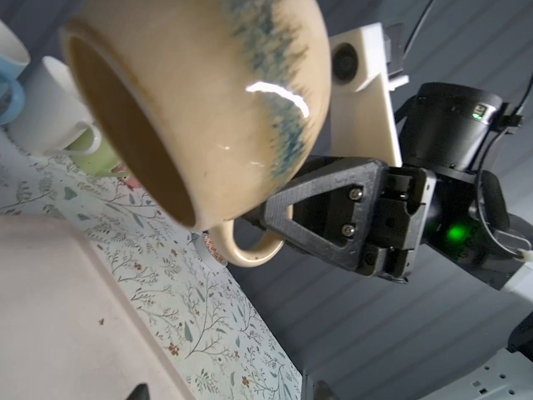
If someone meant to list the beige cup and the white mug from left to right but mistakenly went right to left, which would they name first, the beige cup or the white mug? The beige cup.
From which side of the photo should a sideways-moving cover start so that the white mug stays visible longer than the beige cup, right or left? Right.
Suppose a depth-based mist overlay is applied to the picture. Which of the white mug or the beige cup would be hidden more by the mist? The white mug.
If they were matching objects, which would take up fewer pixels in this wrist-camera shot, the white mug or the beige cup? The white mug.
